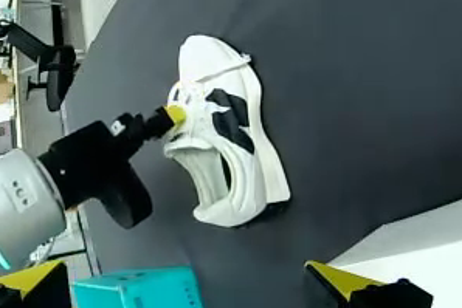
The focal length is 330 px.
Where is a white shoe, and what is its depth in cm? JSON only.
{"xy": [222, 144], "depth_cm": 39.7}
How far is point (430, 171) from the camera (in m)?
0.26
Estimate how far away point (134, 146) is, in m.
0.35
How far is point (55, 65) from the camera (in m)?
2.40
